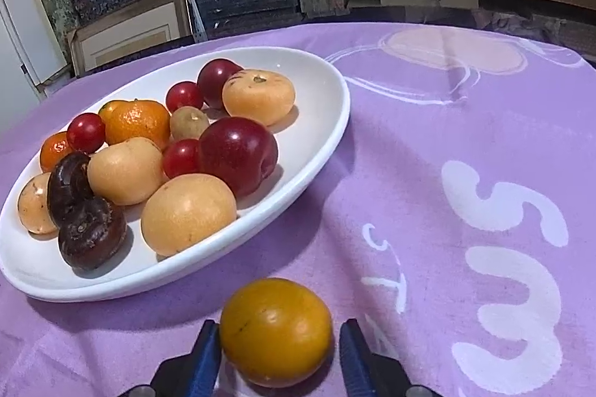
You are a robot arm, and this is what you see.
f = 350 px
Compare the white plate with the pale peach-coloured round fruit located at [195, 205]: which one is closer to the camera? The pale peach-coloured round fruit
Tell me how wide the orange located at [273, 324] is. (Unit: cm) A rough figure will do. ~4 cm
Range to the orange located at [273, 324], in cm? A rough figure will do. ~10 cm
